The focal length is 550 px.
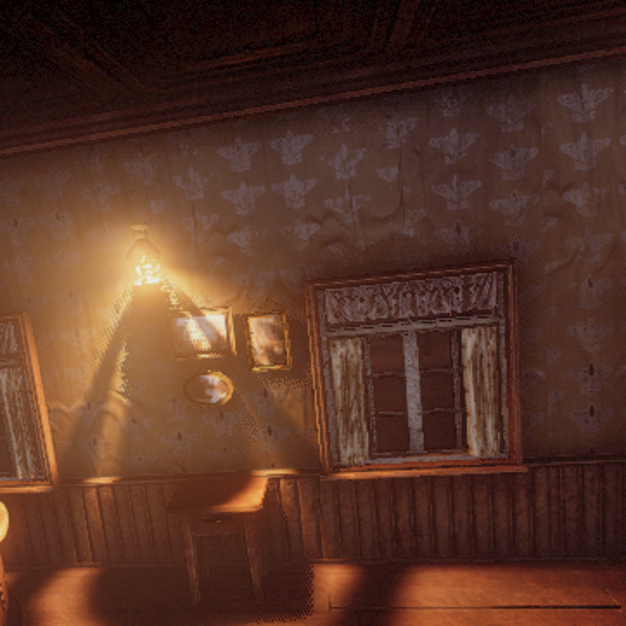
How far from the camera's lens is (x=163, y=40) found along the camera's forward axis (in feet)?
10.3

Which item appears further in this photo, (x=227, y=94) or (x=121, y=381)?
(x=121, y=381)

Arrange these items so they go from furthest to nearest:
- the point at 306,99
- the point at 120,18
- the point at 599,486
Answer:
the point at 599,486, the point at 306,99, the point at 120,18

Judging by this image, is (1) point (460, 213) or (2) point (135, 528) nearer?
(1) point (460, 213)

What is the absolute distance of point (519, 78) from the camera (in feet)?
14.2

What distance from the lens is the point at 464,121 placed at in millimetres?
4376

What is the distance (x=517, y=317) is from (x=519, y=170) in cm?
108

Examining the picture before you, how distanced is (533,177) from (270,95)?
203 cm

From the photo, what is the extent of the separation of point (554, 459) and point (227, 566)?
2.87 m

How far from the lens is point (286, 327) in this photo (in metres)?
4.53

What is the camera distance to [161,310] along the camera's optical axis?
4572 mm

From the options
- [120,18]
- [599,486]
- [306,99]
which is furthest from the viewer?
[599,486]

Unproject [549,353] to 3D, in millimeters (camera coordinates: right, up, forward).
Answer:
(1771, -328, 4551)

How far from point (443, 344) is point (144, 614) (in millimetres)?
16663

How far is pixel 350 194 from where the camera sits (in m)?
4.45

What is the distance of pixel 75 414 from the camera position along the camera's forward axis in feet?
15.4

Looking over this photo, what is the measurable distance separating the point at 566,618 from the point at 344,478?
5.78ft

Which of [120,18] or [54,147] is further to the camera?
[54,147]

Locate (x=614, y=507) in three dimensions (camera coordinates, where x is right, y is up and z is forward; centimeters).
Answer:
(233, -154, 463)

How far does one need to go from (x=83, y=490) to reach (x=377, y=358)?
1424 centimetres

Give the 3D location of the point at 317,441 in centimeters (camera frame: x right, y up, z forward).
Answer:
(1, -110, 467)

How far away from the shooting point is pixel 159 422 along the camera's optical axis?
4684 millimetres

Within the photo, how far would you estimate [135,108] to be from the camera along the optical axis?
431cm
